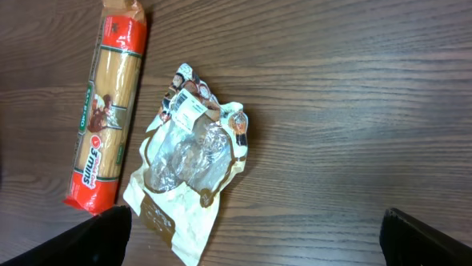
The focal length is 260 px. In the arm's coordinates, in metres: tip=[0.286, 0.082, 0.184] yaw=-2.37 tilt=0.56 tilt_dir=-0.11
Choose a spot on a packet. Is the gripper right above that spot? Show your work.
Packet: pixel (193, 150)
Going straight down, the gripper lands at: (321, 160)
Error right in the image ≈ -0.142 m
Error up in the image ≈ 0.007 m
Image right, in the arm's axes = (cos(yaw), sin(yaw)) = (cos(-2.37), sin(-2.37)) = (-0.717, -0.697)
Image up, in the arm's axes = (-sin(yaw), cos(yaw)) = (0.697, -0.717)
Move = error right × image right + error up × image up = -0.142 × (-0.717, -0.697) + 0.007 × (0.697, -0.717) = (0.107, 0.094) m
Target = tip + move = (0.286, 0.082) + (0.107, 0.094) = (0.393, 0.176) m
Distance to move = √(0.107² + 0.094²) = 0.142 m
Lined up (within 0.02 m)? 0.142 ≥ 0.02, so no
